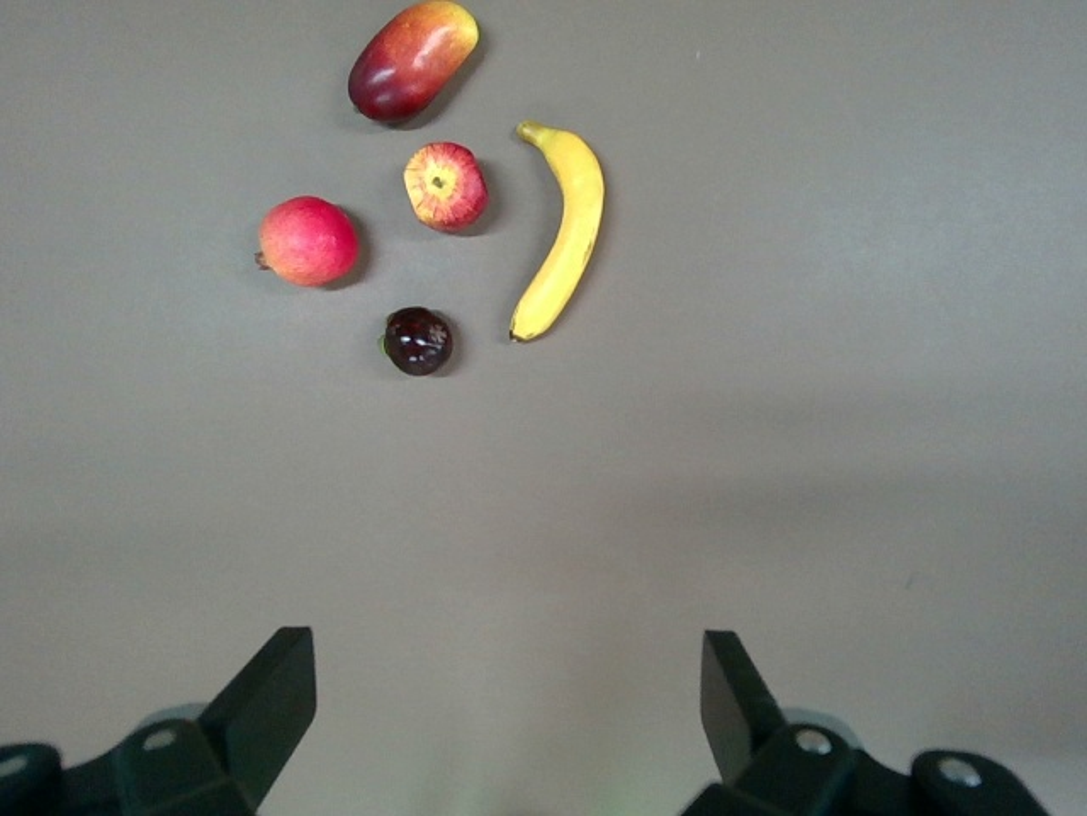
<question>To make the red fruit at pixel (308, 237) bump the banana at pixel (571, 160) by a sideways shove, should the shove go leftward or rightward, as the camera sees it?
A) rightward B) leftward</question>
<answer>A) rightward</answer>
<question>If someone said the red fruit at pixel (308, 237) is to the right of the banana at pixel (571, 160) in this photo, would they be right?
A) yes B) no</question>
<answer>B) no</answer>
